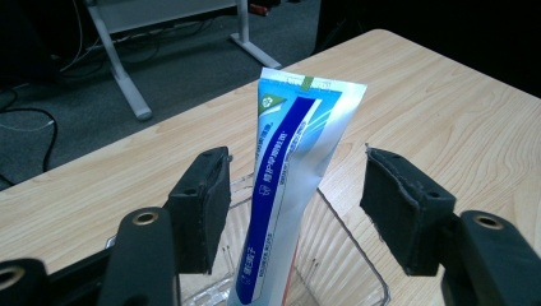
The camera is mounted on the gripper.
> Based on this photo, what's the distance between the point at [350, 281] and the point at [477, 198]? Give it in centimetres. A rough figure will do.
22
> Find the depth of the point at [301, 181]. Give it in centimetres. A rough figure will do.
13
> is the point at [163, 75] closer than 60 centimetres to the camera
no
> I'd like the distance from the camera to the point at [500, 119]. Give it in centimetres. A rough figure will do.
37
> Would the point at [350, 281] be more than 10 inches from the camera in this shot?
no
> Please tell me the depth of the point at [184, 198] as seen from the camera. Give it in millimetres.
69
